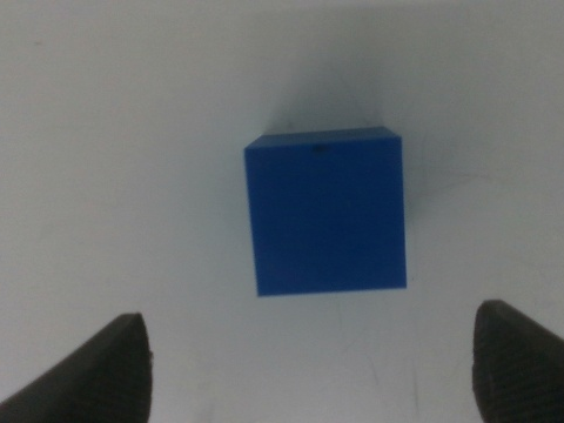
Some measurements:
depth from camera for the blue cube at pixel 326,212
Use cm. About 16.7 cm
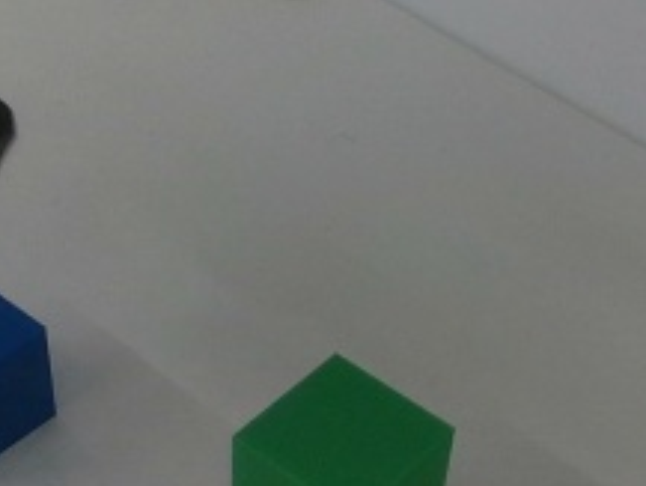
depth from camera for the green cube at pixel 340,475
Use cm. About 40.3 cm
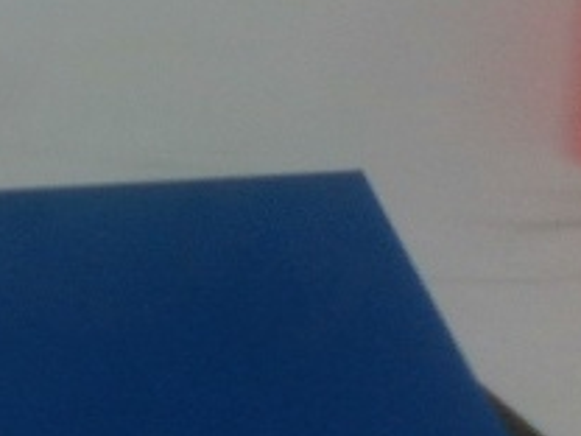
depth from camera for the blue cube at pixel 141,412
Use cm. About 9.8 cm
